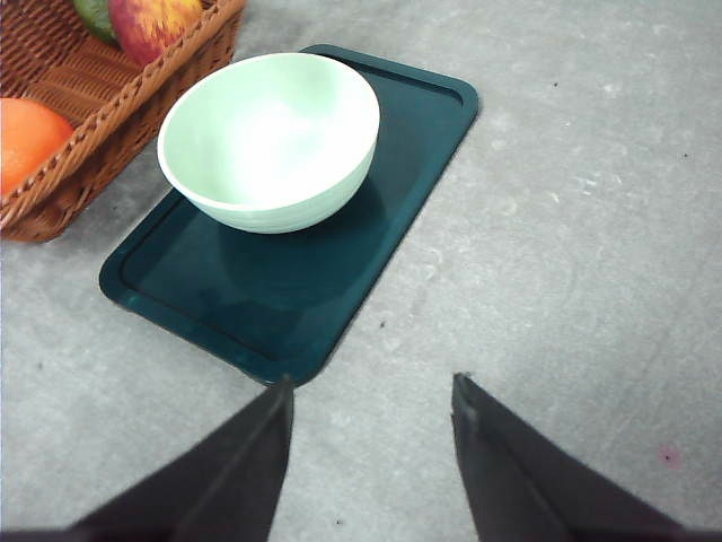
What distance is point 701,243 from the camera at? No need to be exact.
0.31 metres
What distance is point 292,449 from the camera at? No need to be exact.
0.27 metres
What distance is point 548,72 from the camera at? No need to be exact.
0.40 metres
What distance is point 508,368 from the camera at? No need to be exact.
0.28 metres
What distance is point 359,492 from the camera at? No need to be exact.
0.25 metres
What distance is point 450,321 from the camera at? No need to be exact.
0.30 metres
